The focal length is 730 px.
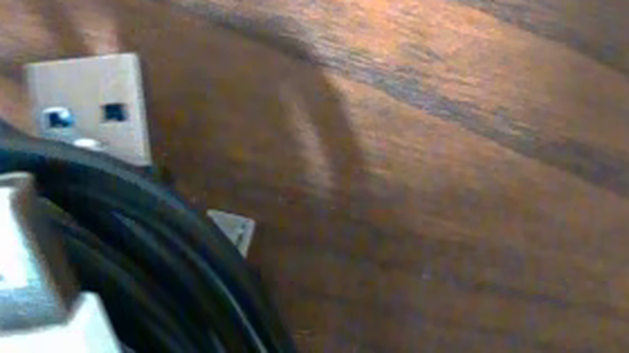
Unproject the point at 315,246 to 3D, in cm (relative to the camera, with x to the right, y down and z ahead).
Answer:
(0.0, 0.9, 9.7)

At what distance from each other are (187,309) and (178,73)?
0.100 ft

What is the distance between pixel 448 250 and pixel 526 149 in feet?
0.06

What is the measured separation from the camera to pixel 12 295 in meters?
0.07

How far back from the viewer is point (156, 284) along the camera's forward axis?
8.8 cm

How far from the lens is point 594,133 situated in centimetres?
9.3

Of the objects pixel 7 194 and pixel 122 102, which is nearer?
pixel 7 194

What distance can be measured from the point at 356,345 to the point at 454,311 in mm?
14

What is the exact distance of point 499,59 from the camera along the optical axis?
0.10 metres

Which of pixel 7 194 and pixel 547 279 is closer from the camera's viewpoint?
pixel 7 194

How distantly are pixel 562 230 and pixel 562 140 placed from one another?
0.039ft

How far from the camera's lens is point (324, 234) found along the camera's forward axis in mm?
96

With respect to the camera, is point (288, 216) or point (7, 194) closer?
point (7, 194)

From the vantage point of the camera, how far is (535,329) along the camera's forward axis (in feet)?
0.31

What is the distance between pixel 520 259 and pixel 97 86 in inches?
2.31

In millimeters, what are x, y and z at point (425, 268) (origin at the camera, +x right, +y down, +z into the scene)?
(15, 12, 95)

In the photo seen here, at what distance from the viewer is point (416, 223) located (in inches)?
3.75

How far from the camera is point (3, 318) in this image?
75mm

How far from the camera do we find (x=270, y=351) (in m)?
0.09

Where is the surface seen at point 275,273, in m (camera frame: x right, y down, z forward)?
(-0.005, 0.013, 0.097)
